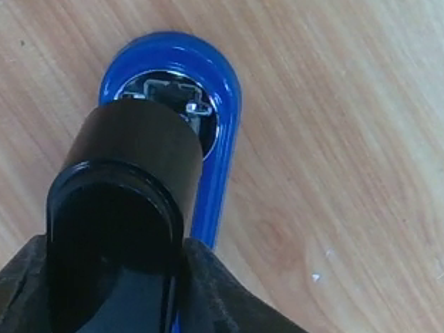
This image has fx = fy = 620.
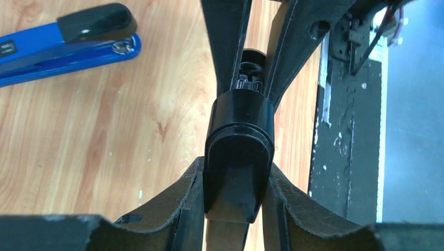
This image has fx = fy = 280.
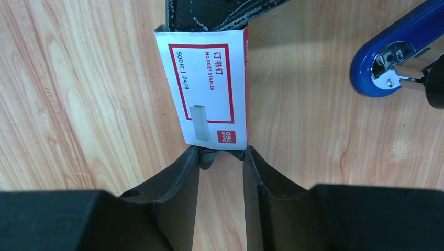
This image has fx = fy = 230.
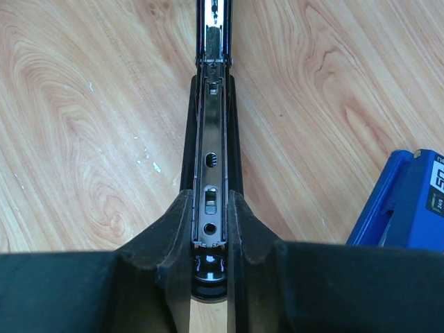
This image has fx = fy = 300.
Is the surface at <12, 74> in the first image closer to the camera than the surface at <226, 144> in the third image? No.
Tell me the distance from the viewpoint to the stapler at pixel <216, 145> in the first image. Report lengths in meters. 0.160
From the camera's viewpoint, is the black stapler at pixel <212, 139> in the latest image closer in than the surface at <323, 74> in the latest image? Yes.
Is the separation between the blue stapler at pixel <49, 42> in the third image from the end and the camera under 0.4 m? Yes.
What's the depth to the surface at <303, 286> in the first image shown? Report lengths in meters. 0.185
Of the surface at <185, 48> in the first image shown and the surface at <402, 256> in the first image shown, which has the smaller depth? surface at <185, 48> in the first image shown
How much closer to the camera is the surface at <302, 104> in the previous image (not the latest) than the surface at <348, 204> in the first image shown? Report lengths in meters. 0.025
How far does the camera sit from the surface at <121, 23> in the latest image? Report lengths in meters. 0.225
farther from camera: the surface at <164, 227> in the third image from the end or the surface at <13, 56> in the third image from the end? surface at <13, 56> in the third image from the end
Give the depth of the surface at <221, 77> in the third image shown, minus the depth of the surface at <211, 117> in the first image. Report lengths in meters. -0.053
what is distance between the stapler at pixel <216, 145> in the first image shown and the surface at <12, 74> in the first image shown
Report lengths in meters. 0.062
